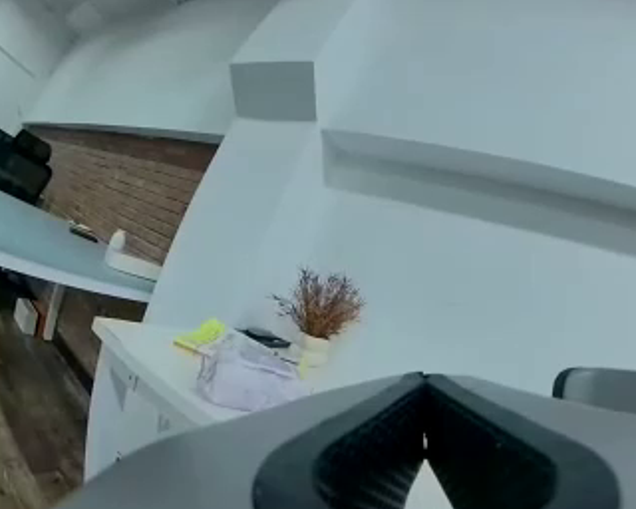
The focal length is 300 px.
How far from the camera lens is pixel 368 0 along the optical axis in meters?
0.99

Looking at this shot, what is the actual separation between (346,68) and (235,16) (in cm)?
136.8

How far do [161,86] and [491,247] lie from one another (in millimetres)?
2164

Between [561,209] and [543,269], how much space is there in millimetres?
215

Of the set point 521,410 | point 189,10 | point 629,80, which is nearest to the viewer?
point 521,410

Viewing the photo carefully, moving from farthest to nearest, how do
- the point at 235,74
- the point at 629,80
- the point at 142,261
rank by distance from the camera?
the point at 142,261 → the point at 235,74 → the point at 629,80

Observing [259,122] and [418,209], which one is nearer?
[418,209]

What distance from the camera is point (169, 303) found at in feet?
3.56

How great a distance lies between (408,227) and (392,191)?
151 millimetres

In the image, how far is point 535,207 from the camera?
2.528 ft

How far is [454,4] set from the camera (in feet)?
3.14

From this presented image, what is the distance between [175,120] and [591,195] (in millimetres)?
1940

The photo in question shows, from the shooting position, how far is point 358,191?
1083mm

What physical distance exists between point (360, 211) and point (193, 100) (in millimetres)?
1196

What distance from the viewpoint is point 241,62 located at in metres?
1.07

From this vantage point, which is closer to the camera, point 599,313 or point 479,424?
point 479,424

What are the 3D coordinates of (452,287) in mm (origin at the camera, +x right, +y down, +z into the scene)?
(402, 109, 853)

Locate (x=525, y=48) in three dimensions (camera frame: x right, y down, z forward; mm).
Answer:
(700, -758, 751)

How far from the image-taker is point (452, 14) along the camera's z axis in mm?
944

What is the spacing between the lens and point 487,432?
0.222 ft

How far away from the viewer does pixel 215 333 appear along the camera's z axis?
2.422ft

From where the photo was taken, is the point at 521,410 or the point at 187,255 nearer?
the point at 521,410

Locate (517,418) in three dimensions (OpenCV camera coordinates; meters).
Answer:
(0.050, 0.047, 0.064)
